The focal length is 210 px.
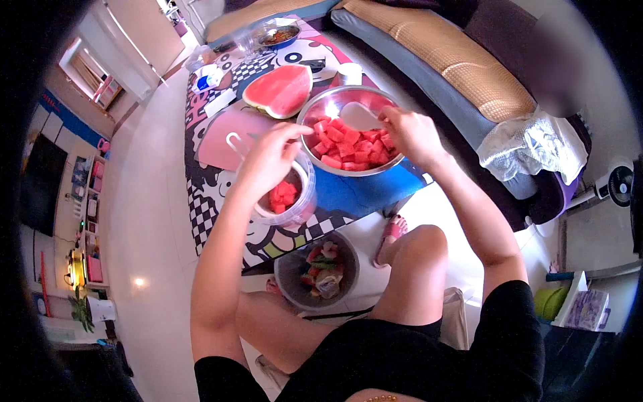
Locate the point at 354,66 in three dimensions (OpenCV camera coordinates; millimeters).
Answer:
(67, -412, 505)

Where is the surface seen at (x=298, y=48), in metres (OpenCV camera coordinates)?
(-0.138, -0.656, 0.662)

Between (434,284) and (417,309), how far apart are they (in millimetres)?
72

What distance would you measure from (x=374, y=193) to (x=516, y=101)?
0.914 meters

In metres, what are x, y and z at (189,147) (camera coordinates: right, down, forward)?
(-0.493, -0.206, 0.570)

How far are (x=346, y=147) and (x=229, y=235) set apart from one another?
0.306 metres

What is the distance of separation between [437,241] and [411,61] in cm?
93.7

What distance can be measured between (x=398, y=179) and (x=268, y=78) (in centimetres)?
45.3

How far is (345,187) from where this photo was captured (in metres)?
0.452

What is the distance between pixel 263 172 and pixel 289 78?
355mm

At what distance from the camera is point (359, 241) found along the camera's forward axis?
0.838 meters

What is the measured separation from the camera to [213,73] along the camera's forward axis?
0.604 m

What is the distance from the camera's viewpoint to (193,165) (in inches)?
21.41

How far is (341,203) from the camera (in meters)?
0.461

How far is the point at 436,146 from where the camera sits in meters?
0.281

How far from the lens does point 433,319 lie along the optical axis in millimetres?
422

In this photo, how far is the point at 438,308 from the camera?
1.371 ft

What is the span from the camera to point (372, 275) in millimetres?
809
